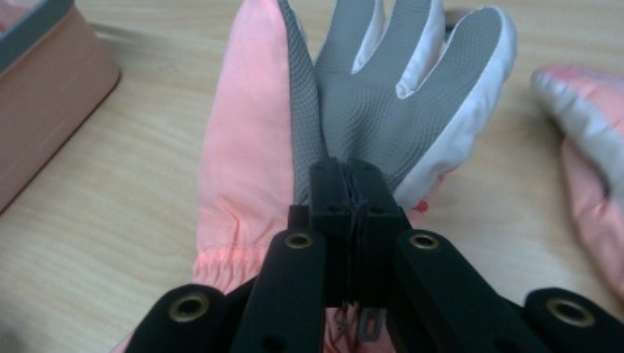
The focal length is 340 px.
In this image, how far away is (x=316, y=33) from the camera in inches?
12.29

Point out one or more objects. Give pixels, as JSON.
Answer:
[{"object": "grey palm", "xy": [376, 103]}]

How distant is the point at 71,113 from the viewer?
282 millimetres

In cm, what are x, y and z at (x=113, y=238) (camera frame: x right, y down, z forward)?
(-13.8, 4.3, 23.4)

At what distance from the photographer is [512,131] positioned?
0.23 meters

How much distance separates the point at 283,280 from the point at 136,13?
0.42m

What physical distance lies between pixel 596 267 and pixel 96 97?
383 mm

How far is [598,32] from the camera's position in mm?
264

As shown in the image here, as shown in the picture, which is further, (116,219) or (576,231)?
(116,219)

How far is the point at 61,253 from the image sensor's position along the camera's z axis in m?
0.23

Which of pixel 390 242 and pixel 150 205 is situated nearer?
pixel 390 242

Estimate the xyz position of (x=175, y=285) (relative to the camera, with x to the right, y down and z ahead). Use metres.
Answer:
(-0.085, 0.068, 0.211)

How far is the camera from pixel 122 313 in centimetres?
20.7

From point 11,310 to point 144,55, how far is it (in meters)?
0.24

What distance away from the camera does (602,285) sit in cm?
17.7

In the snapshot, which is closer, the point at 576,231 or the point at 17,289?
the point at 576,231

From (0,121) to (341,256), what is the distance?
28.2cm

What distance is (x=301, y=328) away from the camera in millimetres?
50
